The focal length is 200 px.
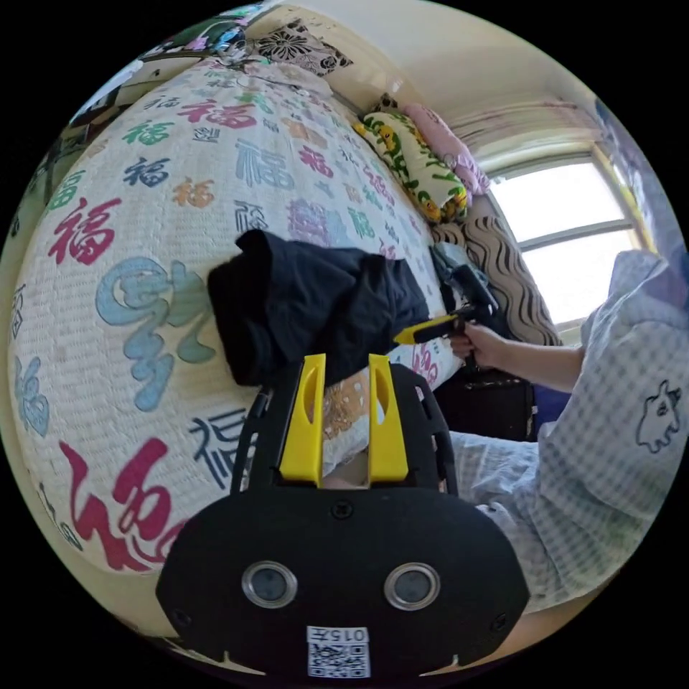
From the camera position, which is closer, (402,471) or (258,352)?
(402,471)

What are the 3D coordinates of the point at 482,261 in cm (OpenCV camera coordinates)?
(81.2, -54.1, 97.2)

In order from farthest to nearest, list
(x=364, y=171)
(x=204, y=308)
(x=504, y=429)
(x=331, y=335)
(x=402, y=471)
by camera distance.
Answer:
(x=504, y=429) > (x=364, y=171) > (x=331, y=335) > (x=204, y=308) > (x=402, y=471)

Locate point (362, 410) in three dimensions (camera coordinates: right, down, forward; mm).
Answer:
(26, 98, 330)

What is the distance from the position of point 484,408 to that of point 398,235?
0.85m

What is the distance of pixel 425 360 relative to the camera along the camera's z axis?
54.9cm

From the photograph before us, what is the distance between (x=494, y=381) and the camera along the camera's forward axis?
80.8cm

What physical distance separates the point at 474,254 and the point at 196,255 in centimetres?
134.4

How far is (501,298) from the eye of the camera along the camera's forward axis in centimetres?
93.5

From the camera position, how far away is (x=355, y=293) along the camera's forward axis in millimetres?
273

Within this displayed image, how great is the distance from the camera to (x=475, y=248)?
98.8cm

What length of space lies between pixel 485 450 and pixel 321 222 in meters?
0.62

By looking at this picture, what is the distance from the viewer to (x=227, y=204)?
20.8 centimetres

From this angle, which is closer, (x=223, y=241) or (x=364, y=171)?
(x=223, y=241)

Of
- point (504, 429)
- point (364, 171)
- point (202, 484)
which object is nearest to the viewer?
point (202, 484)

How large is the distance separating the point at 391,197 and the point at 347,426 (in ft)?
2.87

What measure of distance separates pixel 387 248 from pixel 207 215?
0.46 metres

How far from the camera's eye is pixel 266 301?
0.614ft

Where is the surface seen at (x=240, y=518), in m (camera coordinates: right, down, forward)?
(-0.030, 0.047, 0.040)

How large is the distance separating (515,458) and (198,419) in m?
0.56

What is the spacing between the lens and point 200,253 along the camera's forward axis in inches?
7.27

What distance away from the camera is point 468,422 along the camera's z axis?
0.86 metres

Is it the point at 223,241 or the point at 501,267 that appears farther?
the point at 501,267
